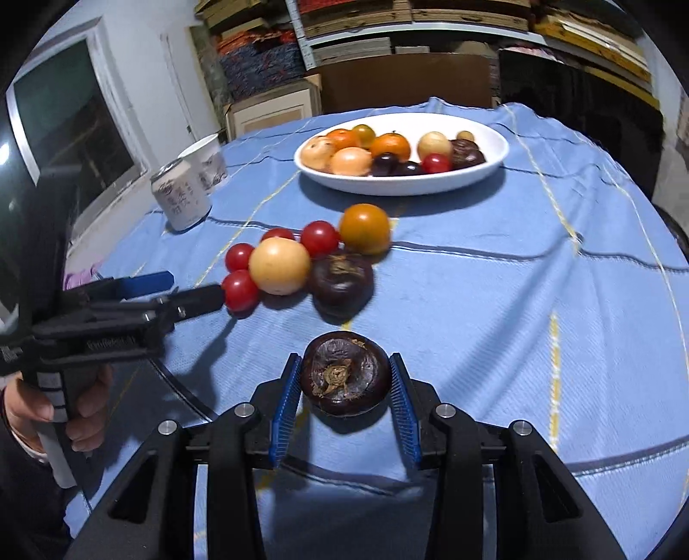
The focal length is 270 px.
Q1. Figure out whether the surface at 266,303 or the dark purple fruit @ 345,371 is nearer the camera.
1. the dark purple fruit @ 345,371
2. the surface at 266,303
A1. 1.

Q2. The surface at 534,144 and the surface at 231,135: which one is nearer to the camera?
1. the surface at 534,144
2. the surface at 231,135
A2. 1.

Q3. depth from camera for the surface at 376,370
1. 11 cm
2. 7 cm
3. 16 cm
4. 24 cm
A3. 1.

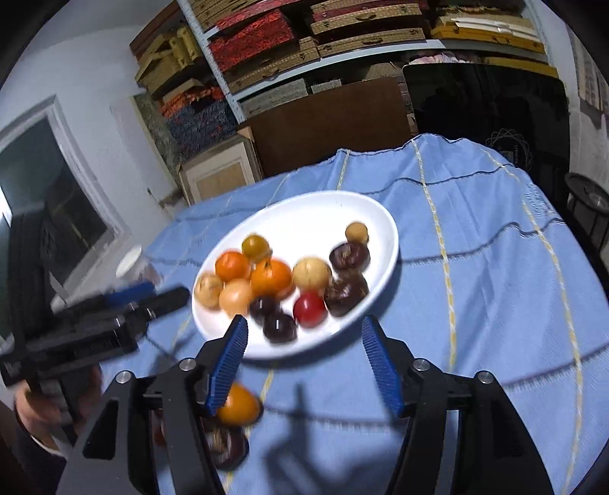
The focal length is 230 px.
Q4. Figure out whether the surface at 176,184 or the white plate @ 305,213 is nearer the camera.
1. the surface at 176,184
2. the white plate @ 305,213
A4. 2.

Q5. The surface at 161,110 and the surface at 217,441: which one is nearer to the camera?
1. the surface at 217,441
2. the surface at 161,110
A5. 1.

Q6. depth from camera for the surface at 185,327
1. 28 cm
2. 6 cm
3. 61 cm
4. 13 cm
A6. 1.

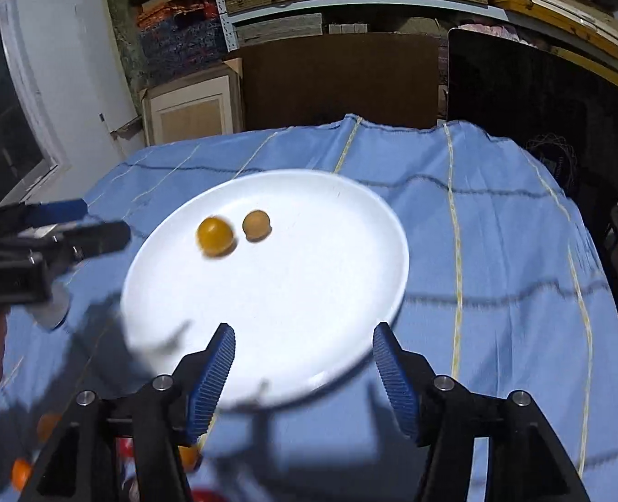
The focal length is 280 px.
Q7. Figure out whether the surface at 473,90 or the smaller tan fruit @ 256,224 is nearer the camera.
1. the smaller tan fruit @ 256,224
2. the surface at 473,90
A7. 1.

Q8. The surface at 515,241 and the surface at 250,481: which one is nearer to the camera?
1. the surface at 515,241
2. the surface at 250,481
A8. 2.

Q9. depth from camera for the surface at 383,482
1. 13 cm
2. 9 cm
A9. 1.

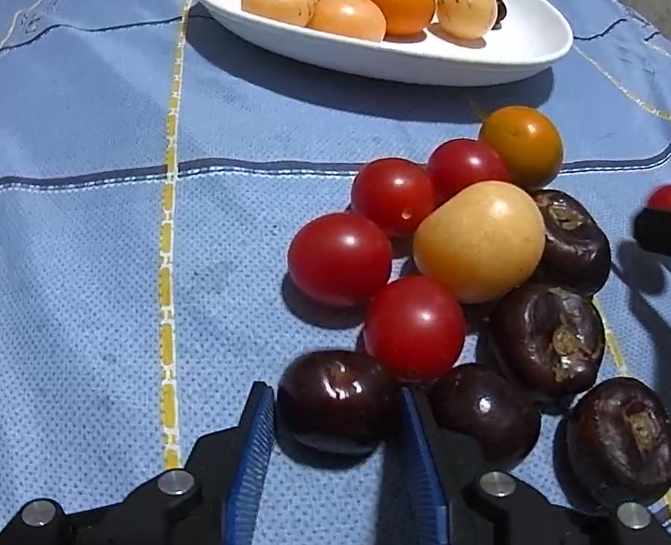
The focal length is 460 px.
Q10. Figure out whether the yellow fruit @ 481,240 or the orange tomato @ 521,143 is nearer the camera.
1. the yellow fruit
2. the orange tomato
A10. 1.

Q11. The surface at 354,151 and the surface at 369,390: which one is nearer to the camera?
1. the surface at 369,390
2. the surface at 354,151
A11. 1.

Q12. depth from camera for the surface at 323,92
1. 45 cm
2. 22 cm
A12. 2.

